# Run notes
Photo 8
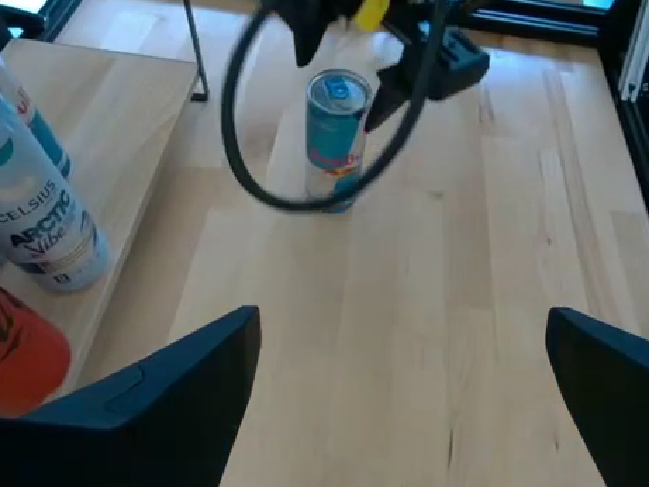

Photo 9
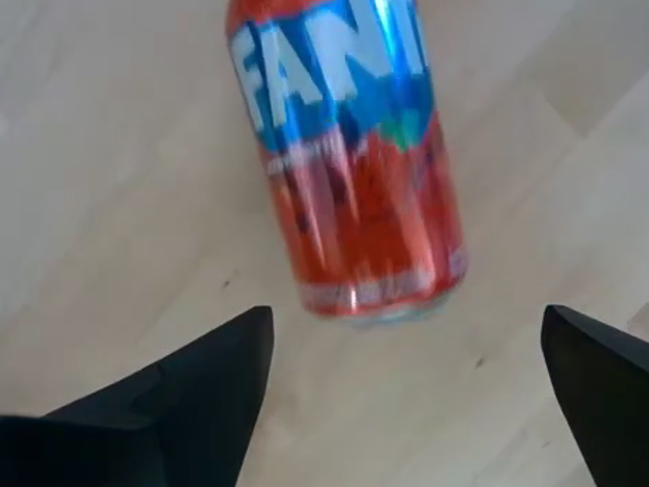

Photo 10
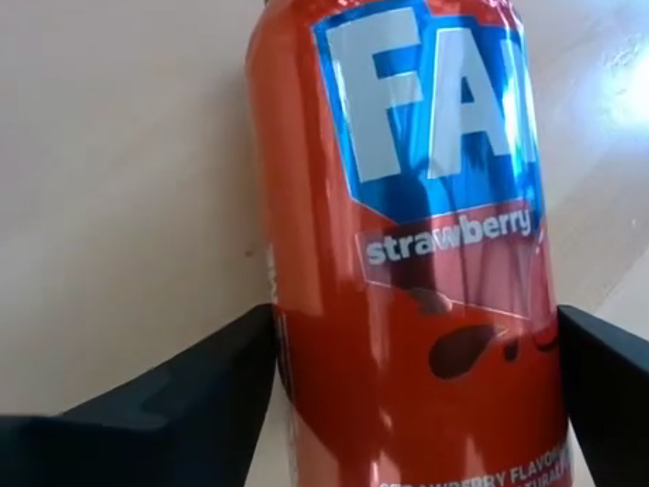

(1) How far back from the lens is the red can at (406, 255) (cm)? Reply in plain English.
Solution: About 7.5 cm.
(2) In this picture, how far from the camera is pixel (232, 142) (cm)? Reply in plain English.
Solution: Roughly 11.4 cm from the viewpoint.
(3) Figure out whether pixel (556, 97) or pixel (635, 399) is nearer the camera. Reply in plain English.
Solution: It looks like pixel (635, 399) is nearer.
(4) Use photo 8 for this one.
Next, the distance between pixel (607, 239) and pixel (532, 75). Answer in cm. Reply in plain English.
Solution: 25.9 cm
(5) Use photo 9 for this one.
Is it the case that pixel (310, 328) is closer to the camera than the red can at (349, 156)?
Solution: no
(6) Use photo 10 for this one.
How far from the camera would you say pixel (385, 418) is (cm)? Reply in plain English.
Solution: I'd estimate 7.6 cm.
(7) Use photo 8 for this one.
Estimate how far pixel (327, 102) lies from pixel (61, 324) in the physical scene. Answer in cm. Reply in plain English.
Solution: About 25.7 cm, straight-line.
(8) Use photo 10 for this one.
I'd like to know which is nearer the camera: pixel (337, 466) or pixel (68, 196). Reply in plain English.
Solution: Pixel (337, 466) is in front.
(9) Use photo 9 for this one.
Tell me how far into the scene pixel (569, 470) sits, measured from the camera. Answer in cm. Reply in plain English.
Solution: It's roughly 25.4 cm from the lens.
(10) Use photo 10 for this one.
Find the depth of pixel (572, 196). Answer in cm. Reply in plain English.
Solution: It's 14.9 cm away.
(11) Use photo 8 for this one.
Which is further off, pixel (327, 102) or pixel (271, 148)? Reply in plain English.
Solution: I think pixel (271, 148).
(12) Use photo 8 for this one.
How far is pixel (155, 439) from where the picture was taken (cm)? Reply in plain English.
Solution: I'd say 6.5 cm.
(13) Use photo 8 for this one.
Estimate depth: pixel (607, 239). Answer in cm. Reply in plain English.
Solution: About 45.6 cm.
